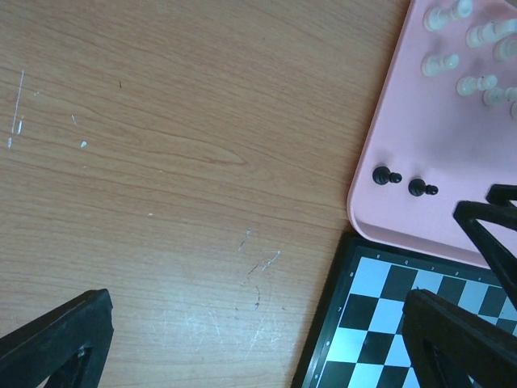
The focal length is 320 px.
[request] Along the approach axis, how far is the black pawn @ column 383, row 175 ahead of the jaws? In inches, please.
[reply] 6.8 in
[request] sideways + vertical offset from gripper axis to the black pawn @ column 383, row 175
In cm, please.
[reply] right 10.4 cm; down 2.3 cm
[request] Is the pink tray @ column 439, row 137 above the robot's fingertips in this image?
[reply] yes
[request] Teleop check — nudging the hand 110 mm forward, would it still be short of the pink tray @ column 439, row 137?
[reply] yes
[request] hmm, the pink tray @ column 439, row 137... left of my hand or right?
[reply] right
